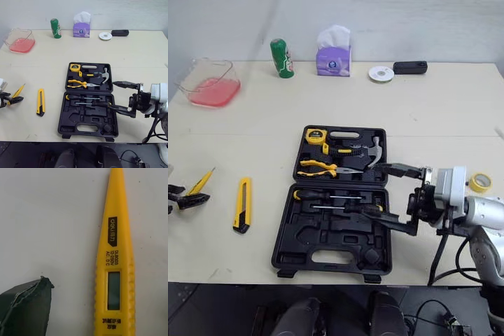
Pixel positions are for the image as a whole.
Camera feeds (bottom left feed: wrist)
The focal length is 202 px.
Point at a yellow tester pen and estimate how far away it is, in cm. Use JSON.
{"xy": [114, 307], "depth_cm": 8.7}
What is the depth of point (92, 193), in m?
0.105
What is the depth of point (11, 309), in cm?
6.3
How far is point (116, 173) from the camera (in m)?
0.102
